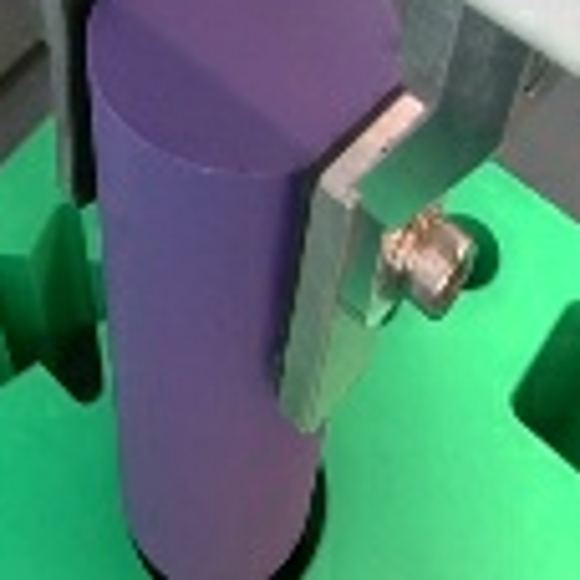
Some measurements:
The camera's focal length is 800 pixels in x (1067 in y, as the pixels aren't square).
Tell me the distance from the viewpoint to the point at (109, 78). Report lengths in cm. Say it as you would aloud.
thirteen centimetres
Using depth, how far is the point at (307, 307) from the point at (109, 78)? Report lengths in cm. Say it as you would aloud.
four centimetres
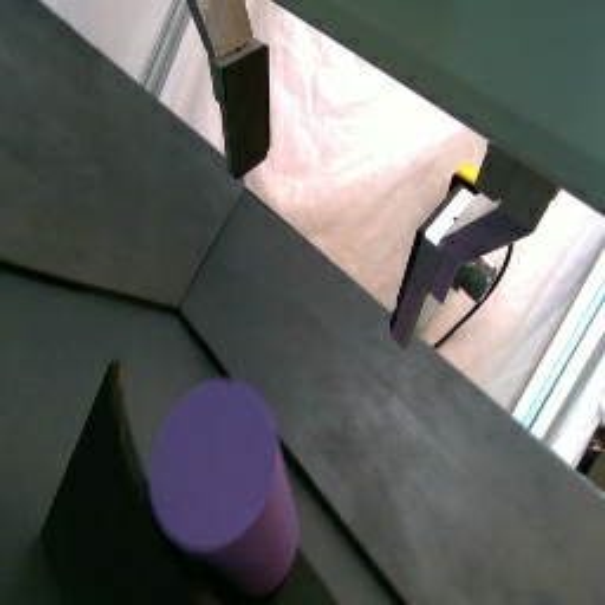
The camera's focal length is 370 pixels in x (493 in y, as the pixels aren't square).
Tell me the distance from the viewpoint to the point at (303, 131). Report lengths in cm. Say it as you would aloud.
sixty-six centimetres
Using depth, how far is the point at (412, 391) from the point at (358, 440)? Report lengths in cm. Say it as you would aloud.
eight centimetres
